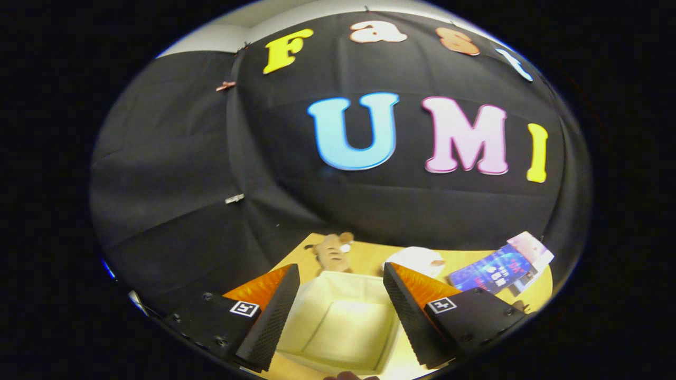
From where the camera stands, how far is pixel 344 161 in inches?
25.60

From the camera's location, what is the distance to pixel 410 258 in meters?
0.417

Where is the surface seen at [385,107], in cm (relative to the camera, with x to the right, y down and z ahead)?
(14.9, -35.9, 52.1)

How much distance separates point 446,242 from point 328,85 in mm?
890

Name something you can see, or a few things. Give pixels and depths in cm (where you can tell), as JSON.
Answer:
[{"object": "yellow wooden counter", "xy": [369, 253], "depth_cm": 63.7}, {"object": "blue printed booklet", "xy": [494, 272]}, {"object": "cream fabric storage box", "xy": [338, 322], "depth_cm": 33.1}, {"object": "tan plush toy", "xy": [331, 251], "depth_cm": 58.0}]

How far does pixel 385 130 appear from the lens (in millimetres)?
555

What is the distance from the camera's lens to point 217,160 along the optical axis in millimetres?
691

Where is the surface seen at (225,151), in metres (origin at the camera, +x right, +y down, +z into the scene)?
(-0.619, -0.276, 0.728)

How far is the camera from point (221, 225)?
27.57 inches

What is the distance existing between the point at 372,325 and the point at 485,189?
65.7 centimetres

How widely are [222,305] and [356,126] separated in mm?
646

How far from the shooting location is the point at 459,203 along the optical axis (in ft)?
1.842

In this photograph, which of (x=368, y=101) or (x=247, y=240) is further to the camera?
(x=247, y=240)

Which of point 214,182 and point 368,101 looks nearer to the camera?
point 368,101

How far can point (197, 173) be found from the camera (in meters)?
0.589

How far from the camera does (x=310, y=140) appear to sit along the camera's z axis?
658mm

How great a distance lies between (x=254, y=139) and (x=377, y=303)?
3.019 feet

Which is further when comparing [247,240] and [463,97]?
[247,240]
